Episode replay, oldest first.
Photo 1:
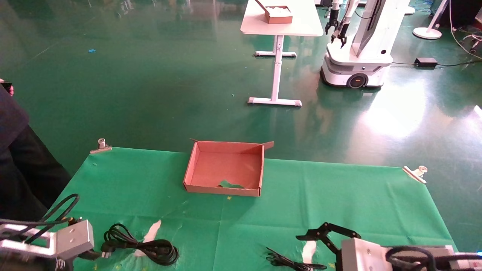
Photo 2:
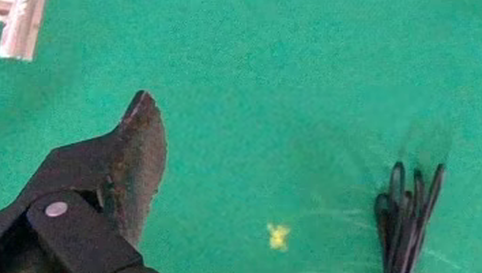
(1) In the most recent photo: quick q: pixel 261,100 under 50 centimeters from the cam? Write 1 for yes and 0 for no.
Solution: 1
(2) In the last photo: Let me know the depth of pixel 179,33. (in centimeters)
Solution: 38.2 centimeters.
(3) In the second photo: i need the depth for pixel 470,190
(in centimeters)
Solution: Estimated at 35.2 centimeters.
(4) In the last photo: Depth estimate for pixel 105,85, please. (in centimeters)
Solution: It's about 36.7 centimeters away.
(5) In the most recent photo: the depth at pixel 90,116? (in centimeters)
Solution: Somewhere near 35.9 centimeters.
